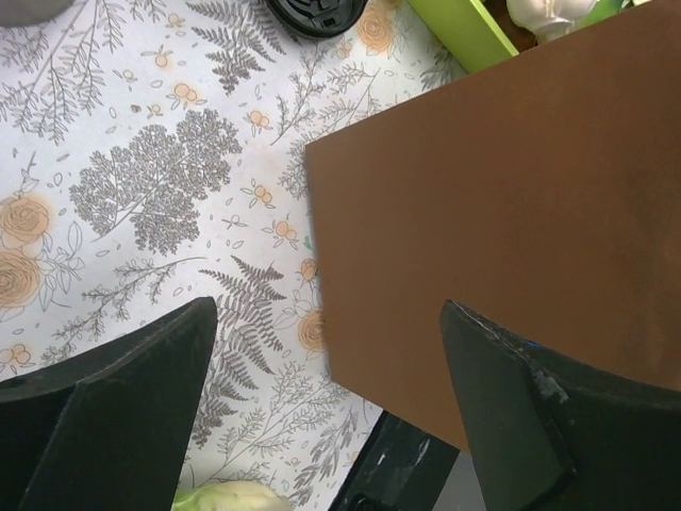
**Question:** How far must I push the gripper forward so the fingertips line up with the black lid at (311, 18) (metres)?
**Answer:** About 0.293m

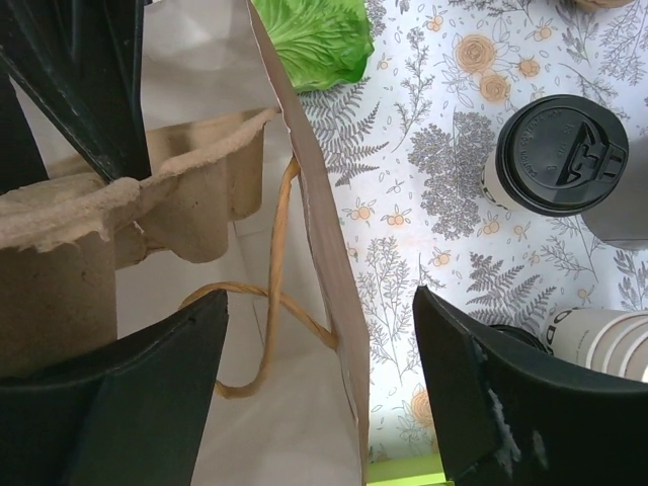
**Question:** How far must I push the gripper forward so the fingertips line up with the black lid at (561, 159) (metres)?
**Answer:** About 0.152m

